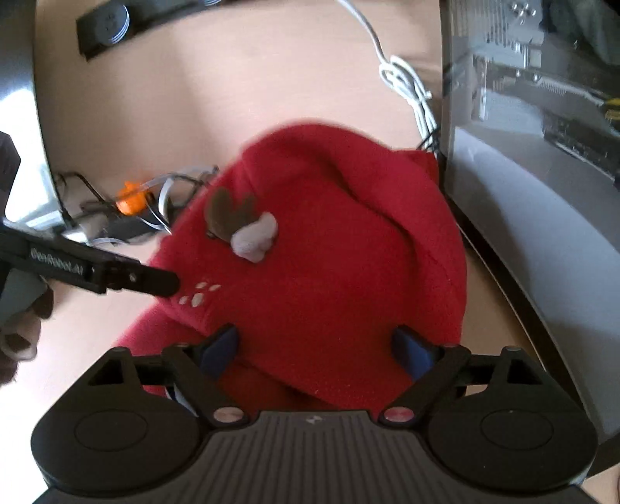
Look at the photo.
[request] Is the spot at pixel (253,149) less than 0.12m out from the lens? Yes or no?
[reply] no
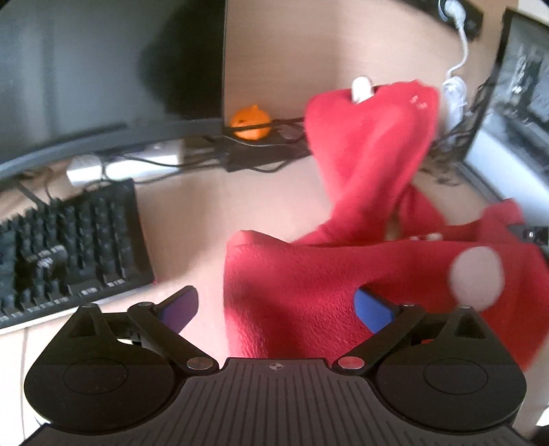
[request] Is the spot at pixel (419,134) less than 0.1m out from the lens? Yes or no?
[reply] no
